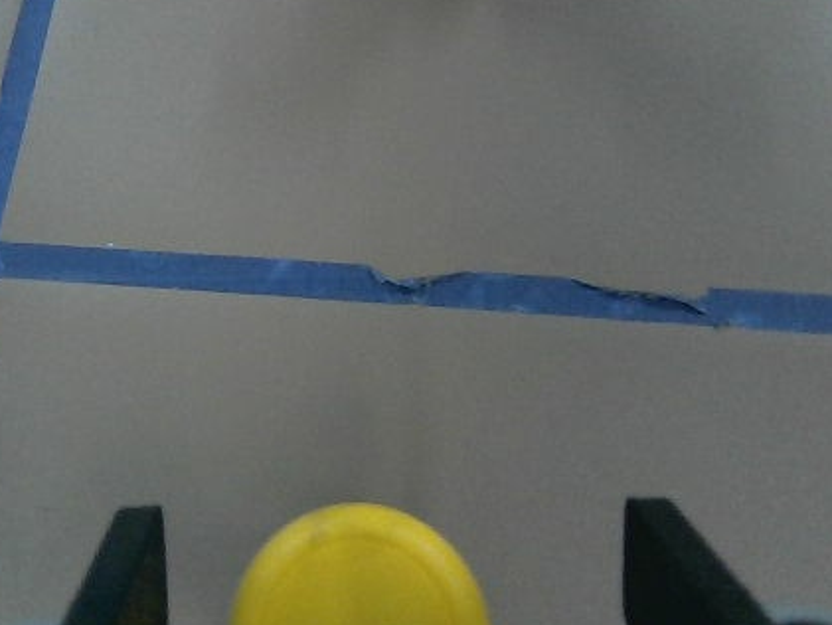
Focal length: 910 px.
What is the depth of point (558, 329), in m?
0.224
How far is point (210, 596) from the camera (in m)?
0.205
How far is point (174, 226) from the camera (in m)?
0.241
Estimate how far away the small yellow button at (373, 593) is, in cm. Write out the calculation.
Physical size ≈ 4.6 cm
Endpoints: (240, 593), (479, 593)
Apparent size = 479 - 240 = 239 px
Depth = focal length × physical size / apparent size = 910 × 4.6 / 239 = 17.5 cm
